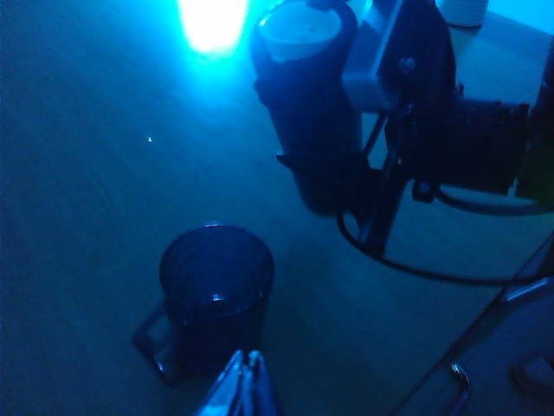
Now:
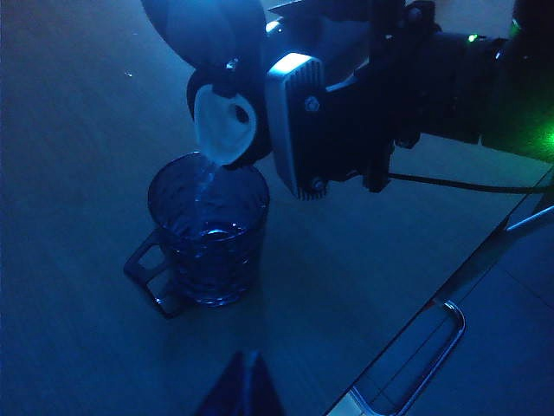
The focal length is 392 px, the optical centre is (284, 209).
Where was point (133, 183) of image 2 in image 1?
[146, 244]
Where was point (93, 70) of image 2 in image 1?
[115, 134]
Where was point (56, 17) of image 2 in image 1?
[85, 83]
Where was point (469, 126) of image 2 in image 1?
moved
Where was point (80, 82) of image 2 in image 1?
[103, 145]
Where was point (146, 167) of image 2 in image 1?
[159, 229]
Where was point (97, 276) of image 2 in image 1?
[105, 338]
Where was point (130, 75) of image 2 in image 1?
[150, 139]
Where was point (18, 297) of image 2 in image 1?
[30, 357]
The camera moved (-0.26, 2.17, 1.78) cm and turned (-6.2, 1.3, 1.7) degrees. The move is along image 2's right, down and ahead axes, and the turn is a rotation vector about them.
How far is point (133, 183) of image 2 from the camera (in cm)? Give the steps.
In image 1: (146, 244)
Lens distortion: small
With the camera's turn undone = (146, 244) rotated by (6.2, -1.3, -1.7) degrees = (137, 206)
Parallax in y = 206 - 183 = 23 px
Pixels from centre = 206 - 209 = -3 px
Depth = (focal length * move down - pixels from centre * move ahead) / parallax = (392 * 2.17 - (-3) * 1.78) / 23 = (850.64 - (-5.34)) / 23 = 855.98 / 23 = 37.2 cm
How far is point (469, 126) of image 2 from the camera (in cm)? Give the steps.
In image 1: it moved, so can't triangulate
Depth: about 21.6 cm
